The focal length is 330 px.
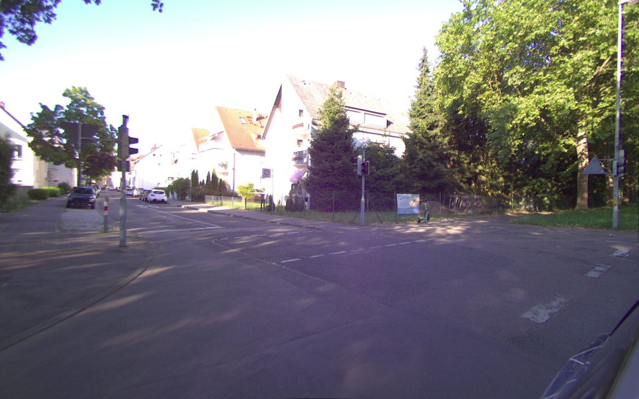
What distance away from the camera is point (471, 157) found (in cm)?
3085

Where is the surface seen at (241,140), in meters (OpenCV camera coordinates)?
(-9.96, -7.22, 44.46)

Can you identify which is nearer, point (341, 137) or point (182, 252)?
point (182, 252)

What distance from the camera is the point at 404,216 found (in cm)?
1960

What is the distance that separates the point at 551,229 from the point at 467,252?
26.1 ft

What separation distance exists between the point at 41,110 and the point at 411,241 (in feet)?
110

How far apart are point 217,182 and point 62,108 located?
17785 mm

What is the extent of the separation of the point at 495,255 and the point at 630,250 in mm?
4060

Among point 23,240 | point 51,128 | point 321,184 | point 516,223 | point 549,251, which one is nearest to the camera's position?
point 549,251

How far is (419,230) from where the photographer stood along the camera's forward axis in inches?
499

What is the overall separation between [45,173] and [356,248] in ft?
182

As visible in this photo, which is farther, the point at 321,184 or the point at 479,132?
the point at 479,132

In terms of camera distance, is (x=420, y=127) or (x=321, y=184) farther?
(x=420, y=127)

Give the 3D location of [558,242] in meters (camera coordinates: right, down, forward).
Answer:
(7.27, 1.35, 9.86)

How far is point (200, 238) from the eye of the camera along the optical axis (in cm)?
1058

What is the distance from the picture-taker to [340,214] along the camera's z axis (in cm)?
2085

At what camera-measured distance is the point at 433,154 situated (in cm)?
2804

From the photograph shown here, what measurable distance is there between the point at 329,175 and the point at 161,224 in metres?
12.6

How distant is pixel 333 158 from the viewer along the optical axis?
2413 cm

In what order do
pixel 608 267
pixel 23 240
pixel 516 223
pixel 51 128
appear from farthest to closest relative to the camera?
pixel 51 128
pixel 516 223
pixel 23 240
pixel 608 267

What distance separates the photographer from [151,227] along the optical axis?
13311mm

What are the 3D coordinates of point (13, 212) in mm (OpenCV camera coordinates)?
(-16805, 881, 18402)

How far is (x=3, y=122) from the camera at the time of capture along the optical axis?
3931 centimetres
